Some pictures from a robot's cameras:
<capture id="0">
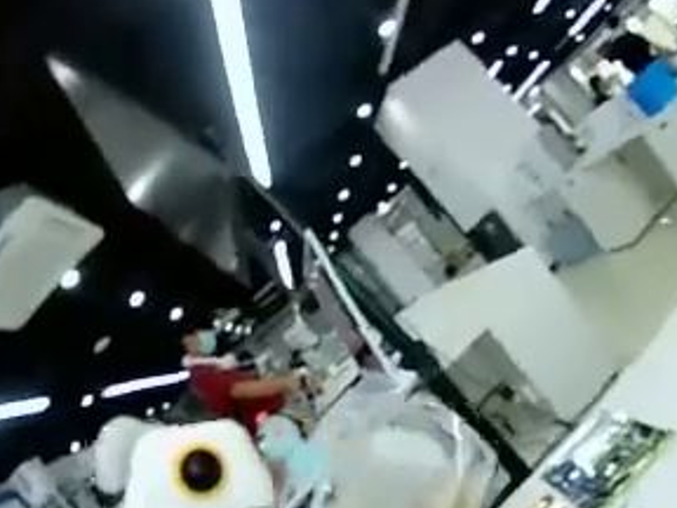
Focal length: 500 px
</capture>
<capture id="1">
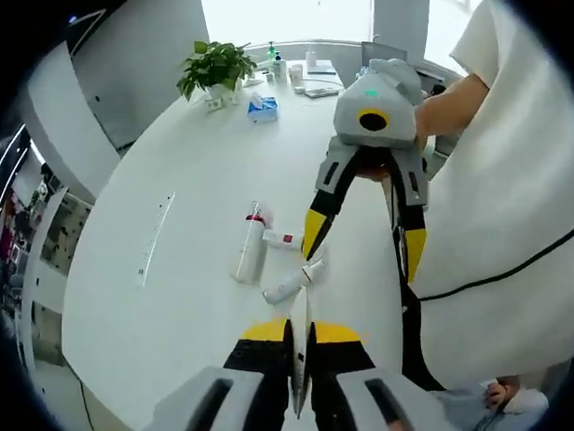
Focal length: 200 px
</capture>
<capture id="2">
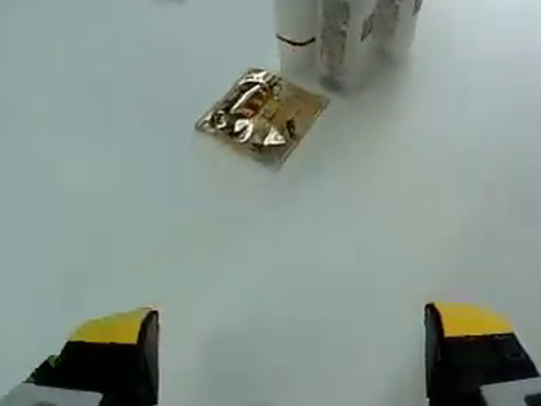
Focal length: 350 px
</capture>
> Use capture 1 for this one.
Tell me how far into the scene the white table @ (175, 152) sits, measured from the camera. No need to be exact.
0.6 m
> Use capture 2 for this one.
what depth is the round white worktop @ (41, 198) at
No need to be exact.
0.2 m
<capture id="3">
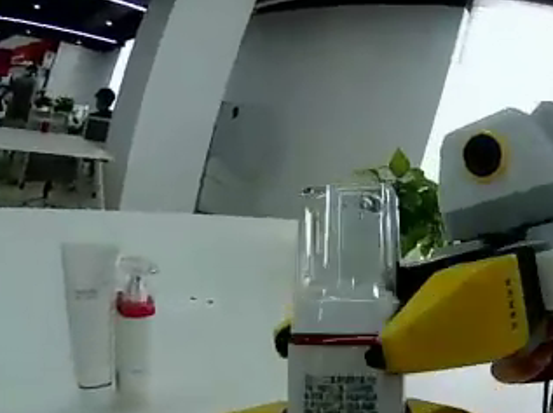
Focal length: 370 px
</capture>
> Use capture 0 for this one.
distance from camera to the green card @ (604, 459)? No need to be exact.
0.4 m
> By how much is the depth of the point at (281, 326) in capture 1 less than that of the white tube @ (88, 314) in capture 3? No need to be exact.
0.2 m
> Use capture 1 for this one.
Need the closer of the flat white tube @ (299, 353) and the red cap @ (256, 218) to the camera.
the flat white tube
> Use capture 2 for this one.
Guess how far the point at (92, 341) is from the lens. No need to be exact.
0.1 m
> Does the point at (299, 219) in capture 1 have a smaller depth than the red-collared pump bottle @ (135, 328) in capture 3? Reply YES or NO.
NO
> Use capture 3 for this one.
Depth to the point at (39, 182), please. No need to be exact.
2.8 m
